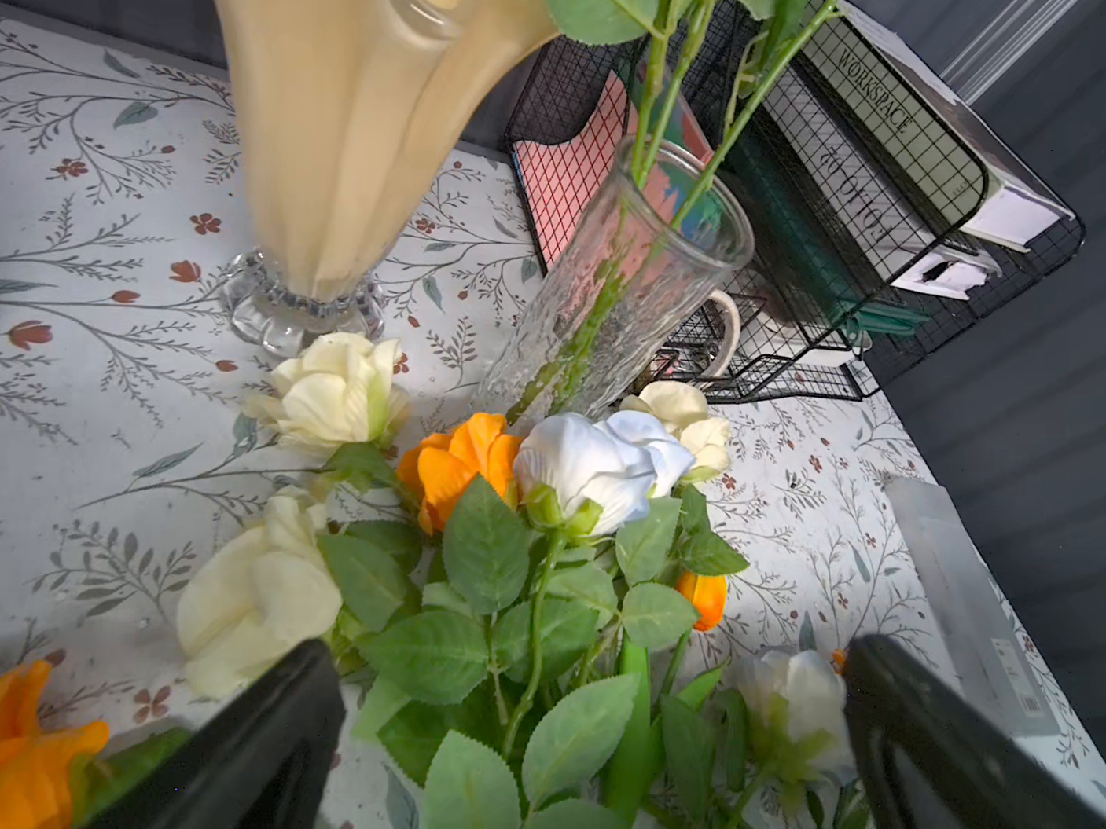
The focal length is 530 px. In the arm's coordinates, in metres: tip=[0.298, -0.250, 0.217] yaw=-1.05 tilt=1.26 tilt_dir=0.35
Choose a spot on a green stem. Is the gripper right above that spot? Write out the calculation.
Green stem: at (559, 538)
Spot straight below the gripper: (368, 790)
Gap right in the image ≈ 0.055 m
Gap up in the image ≈ 0.093 m
Image right, in the arm's axes = (cos(yaw), sin(yaw)) = (cos(-1.05), sin(-1.05)) = (0.498, -0.867)
Image up, in the arm's axes = (-sin(yaw), cos(yaw)) = (0.867, 0.498)
Move = gap right × image right + gap up × image up = 0.055 × (0.498, -0.867) + 0.093 × (0.867, 0.498) = (0.108, -0.001) m
Goal = tip + move = (0.298, -0.250) + (0.108, -0.001) = (0.406, -0.251) m
Length of the move = √(0.108² + (-0.001)²) = 0.108 m
Lined up (within 0.02 m)? 0.108 ≥ 0.02, so no
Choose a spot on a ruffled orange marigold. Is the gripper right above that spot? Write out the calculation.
Ruffled orange marigold: at (464, 453)
Spot straight below the gripper: (368, 790)
Gap right in the image ≈ 0.002 m
Gap up in the image ≈ 0.124 m
Image right, in the arm's axes = (cos(yaw), sin(yaw)) = (cos(-1.05), sin(-1.05)) = (0.498, -0.867)
Image up, in the arm's axes = (-sin(yaw), cos(yaw)) = (0.867, 0.498)
Move = gap right × image right + gap up × image up = 0.002 × (0.498, -0.867) + 0.124 × (0.867, 0.498) = (0.109, 0.060) m
Goal = tip + move = (0.298, -0.250) + (0.109, 0.060) = (0.407, -0.190) m
Length of the move = √(0.109² + 0.060²) = 0.124 m
Lined up (within 0.02 m)? 0.124 ≥ 0.02, so no
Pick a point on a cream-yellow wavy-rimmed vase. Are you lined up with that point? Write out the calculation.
Cream-yellow wavy-rimmed vase: at (380, 8)
Spot straight below the gripper: (368, 790)
Gap right in the image ≈ -0.082 m (measured in the arm's xy plane; from this camera angle, the point appears right of the landing spot)
Gap up in the image ≈ 0.155 m
Image right, in the arm's axes = (cos(yaw), sin(yaw)) = (cos(-1.05), sin(-1.05)) = (0.498, -0.867)
Image up, in the arm's axes = (-sin(yaw), cos(yaw)) = (0.867, 0.498)
Move = gap right × image right + gap up × image up = -0.082 × (0.498, -0.867) + 0.155 × (0.867, 0.498) = (0.094, 0.148) m
Goal = tip + move = (0.298, -0.250) + (0.094, 0.148) = (0.392, -0.102) m
Length of the move = √(0.094² + 0.148²) = 0.175 m
Lined up (within 0.02 m)? 0.175 ≥ 0.02, so no
